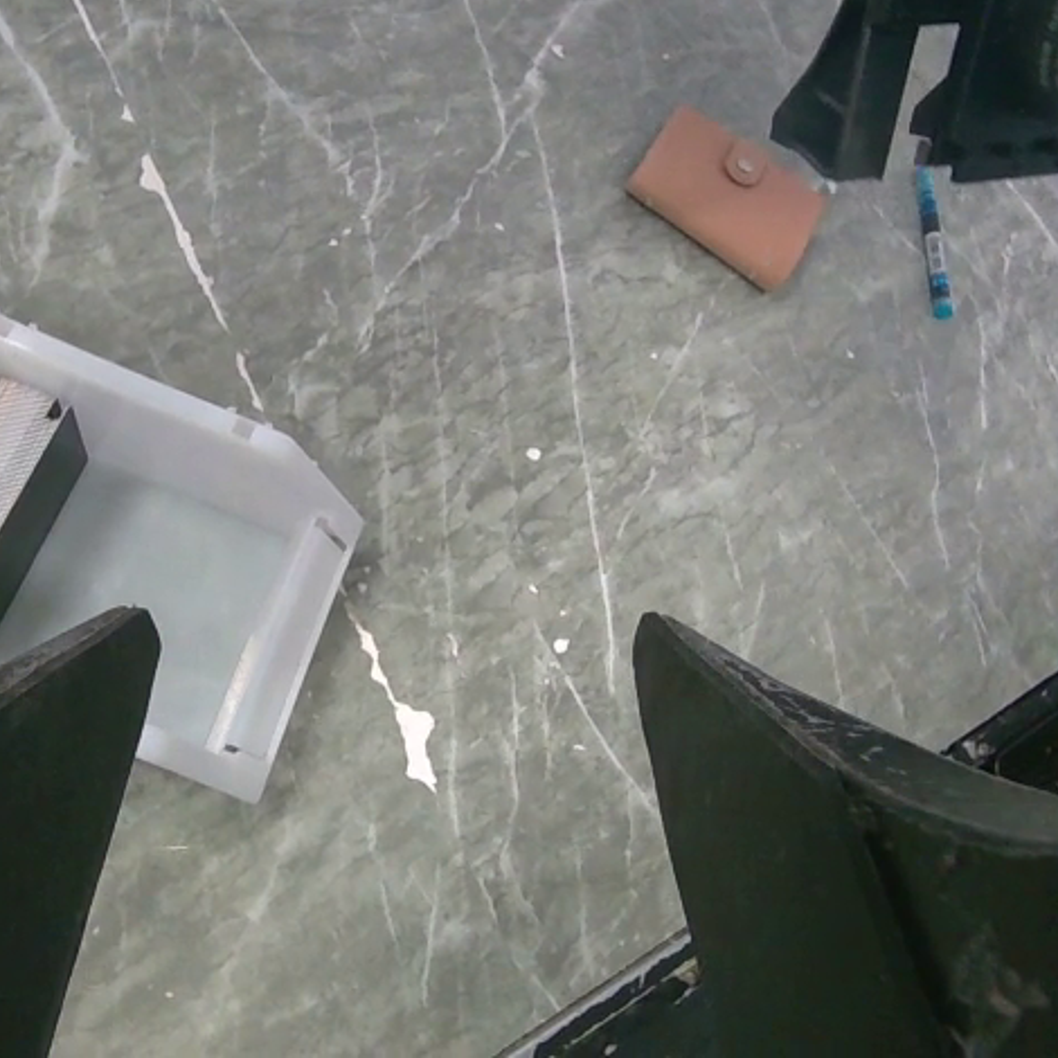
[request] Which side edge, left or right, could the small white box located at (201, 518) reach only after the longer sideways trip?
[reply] Right.
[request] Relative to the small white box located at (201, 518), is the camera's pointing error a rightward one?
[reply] Yes.
